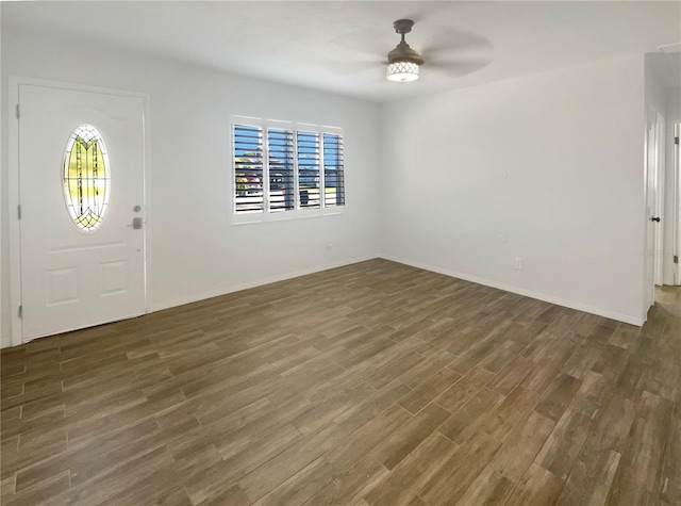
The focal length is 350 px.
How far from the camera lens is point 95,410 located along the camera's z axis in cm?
231

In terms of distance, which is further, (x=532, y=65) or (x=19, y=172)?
(x=532, y=65)

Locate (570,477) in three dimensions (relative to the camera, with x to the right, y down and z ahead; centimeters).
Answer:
(117, 114, 177)

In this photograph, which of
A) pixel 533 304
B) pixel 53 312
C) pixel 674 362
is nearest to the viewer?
pixel 674 362

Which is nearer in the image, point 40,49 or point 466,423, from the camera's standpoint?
point 466,423

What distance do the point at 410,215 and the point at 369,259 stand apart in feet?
3.62

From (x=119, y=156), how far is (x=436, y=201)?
4.20 metres

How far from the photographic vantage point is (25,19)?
2.83m

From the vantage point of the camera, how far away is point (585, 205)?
3846mm

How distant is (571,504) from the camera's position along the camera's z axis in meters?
1.63

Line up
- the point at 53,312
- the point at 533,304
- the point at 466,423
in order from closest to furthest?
the point at 466,423 → the point at 53,312 → the point at 533,304

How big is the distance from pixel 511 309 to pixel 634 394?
1.60 metres

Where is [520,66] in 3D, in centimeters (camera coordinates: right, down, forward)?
(200, -206, 387)

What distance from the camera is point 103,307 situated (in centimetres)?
366

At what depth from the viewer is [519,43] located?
3.21 metres

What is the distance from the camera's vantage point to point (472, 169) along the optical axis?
16.0ft

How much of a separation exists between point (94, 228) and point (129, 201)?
42 cm

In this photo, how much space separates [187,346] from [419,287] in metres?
3.02

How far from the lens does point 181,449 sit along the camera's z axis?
1973mm

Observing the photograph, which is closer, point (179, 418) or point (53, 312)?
point (179, 418)

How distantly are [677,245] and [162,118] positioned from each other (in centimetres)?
678

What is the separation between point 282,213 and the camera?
16.7ft

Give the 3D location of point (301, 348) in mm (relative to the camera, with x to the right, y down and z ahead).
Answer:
(-349, 860, 3139)
